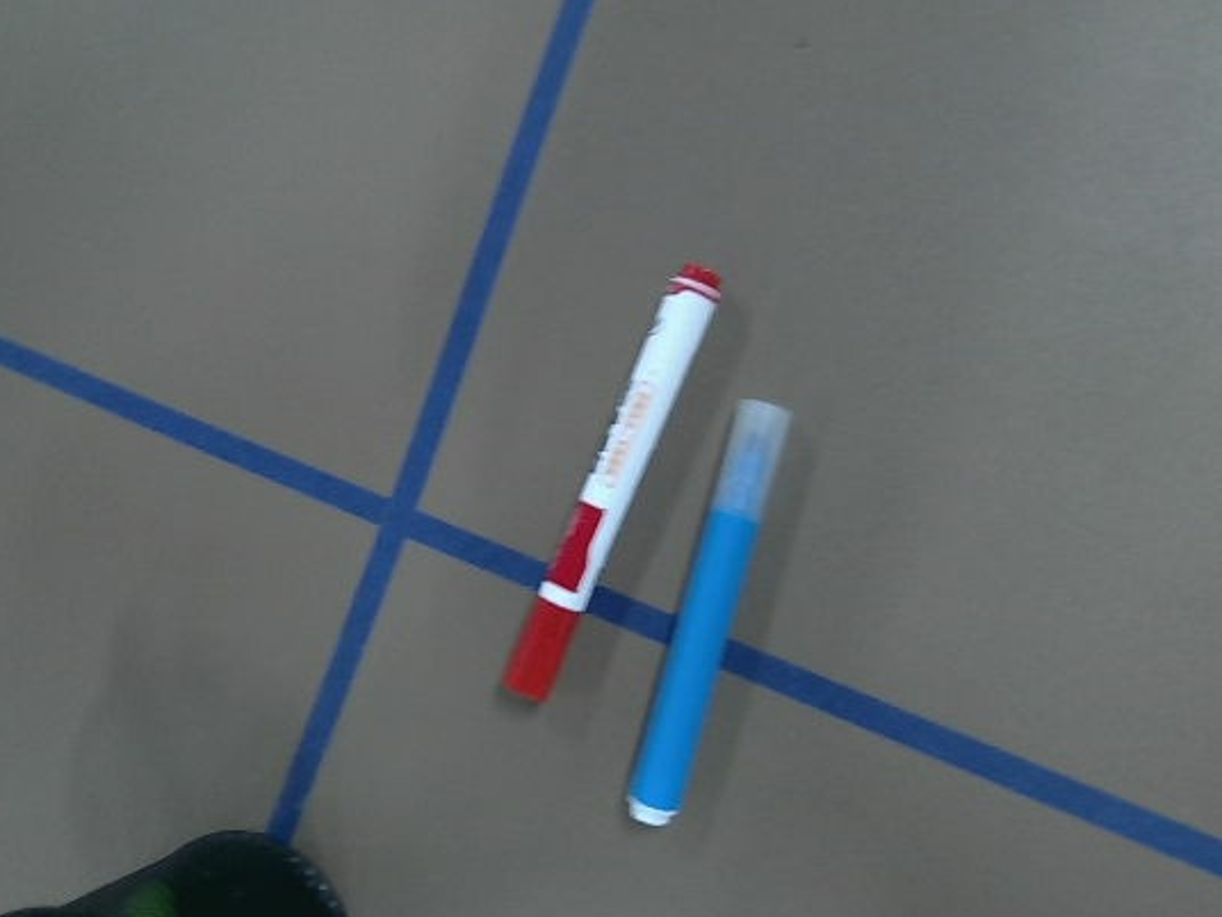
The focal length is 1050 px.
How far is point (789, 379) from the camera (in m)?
0.326
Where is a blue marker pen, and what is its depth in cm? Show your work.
Location: (762, 423)
Opposite edges: (648, 824), (766, 405)
Size in the image = √((766 - 648)² + (824 - 405)²) = 435 px
True size ≈ 13.2 cm
Depth = focal length · true size / size in the image = 1050 · 13.2 / 435 = 31.9 cm
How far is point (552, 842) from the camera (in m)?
0.337
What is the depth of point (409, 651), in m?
0.350
